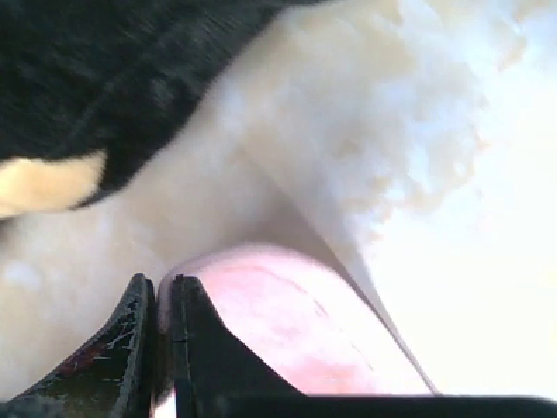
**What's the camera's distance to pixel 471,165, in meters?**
0.236m

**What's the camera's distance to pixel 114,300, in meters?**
0.294m

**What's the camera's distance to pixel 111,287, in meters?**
0.293m

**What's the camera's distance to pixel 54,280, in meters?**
0.305m

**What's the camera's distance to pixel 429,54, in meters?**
0.236m

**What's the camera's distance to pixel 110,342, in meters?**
0.096m

